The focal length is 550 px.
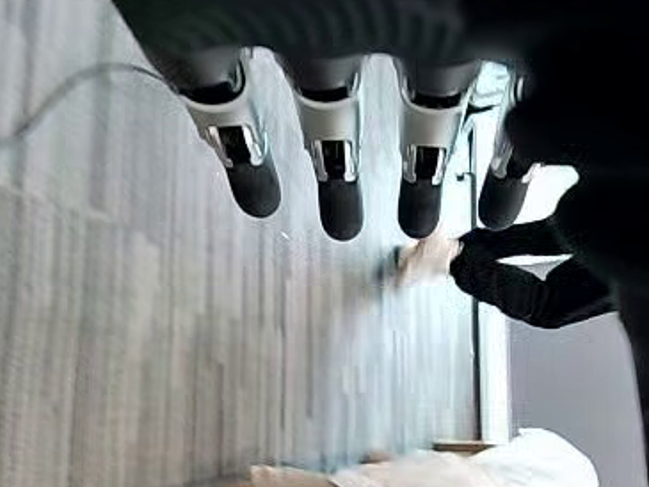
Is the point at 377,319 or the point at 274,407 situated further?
the point at 377,319

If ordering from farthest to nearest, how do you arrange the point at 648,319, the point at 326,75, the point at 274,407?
the point at 274,407 > the point at 326,75 > the point at 648,319

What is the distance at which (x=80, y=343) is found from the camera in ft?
2.696

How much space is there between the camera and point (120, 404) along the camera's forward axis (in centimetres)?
84.4

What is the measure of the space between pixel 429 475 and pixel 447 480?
2.9 centimetres

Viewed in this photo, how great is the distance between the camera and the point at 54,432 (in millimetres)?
765

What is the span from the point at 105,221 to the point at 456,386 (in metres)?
1.344

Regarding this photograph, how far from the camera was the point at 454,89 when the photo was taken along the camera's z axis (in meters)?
0.133

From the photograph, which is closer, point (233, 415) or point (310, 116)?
point (310, 116)

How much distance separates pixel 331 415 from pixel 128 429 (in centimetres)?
51.2

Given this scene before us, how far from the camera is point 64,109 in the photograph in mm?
879

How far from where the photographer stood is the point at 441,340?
1.824 meters

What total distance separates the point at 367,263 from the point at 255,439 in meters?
0.603

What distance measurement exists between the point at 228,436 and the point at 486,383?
1.335 meters

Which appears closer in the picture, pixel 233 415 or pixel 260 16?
pixel 260 16

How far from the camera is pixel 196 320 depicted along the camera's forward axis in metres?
0.985

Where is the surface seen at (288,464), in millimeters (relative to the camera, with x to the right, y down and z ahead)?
(-76, 444, 1098)

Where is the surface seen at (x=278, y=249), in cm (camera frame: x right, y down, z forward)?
(-9.1, 1.6, 119.4)

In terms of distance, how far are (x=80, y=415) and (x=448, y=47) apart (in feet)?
2.739

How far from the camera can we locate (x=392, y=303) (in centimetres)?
157.6

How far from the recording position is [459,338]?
77.69 inches

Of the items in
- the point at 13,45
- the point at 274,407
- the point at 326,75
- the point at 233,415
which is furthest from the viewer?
the point at 274,407

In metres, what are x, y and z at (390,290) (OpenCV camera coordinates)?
(0.184, 0.130, 1.577)
